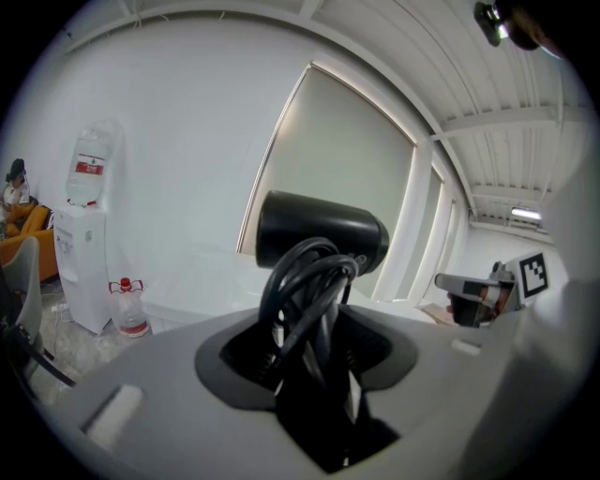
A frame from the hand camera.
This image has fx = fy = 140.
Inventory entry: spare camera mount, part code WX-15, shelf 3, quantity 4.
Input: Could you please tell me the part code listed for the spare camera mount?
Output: WX-15
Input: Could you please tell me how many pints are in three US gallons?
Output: There are 24 US pints in three US gallons.
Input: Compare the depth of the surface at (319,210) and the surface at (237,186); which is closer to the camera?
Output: the surface at (319,210)
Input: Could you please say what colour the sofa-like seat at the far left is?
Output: Orange
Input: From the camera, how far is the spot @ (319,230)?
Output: 10.9 cm
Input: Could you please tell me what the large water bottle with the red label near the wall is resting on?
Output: The large water bottle is resting on top of a white water dispenser.
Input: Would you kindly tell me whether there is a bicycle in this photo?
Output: No, there is no bicycle to be seen in the photo.
